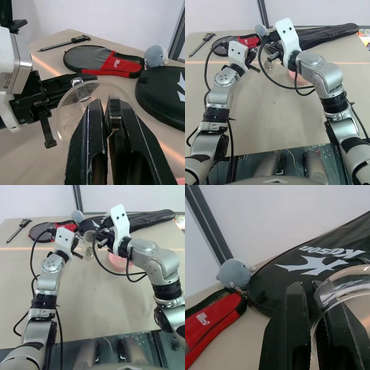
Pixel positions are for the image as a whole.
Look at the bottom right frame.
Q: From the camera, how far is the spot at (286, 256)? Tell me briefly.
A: The range from the camera to the spot at (286, 256) is 44.5 cm.
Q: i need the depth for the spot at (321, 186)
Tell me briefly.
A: The spot at (321, 186) is at a depth of 71.4 cm.
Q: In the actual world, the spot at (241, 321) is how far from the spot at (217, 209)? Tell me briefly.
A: Measured point to point, the spot at (241, 321) and the spot at (217, 209) are 44.7 cm apart.
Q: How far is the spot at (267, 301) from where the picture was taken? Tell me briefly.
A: Measured from the camera, the spot at (267, 301) is 31.9 cm away.
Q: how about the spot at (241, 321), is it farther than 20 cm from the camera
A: Yes
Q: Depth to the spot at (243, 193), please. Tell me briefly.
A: Along the camera's viewing axis, the spot at (243, 193) is 63.8 cm out.
